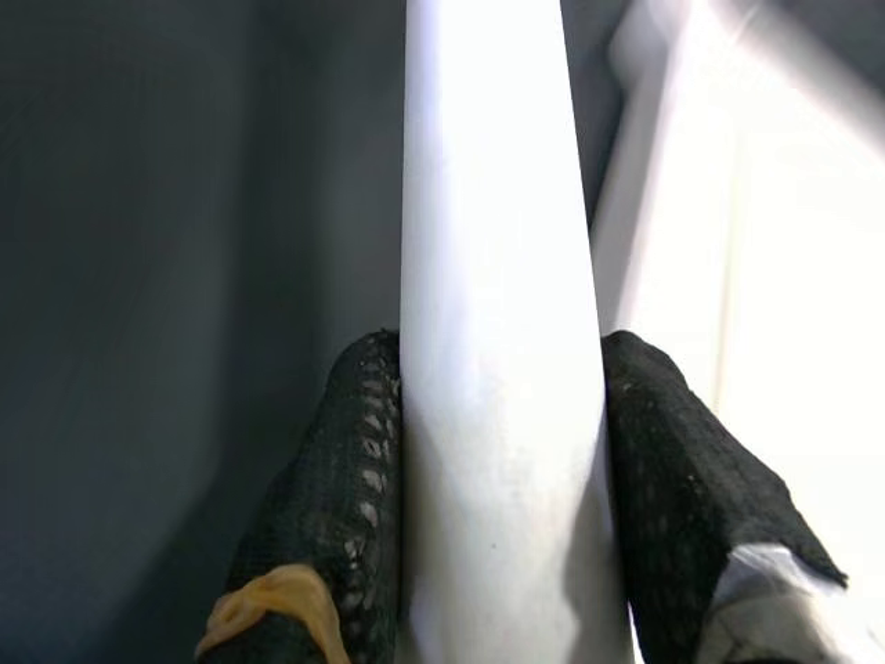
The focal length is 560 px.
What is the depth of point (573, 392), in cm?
7.3
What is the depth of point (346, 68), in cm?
20.2
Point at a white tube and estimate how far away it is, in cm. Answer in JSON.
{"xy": [512, 567], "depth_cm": 6.6}
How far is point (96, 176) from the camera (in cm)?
15.4
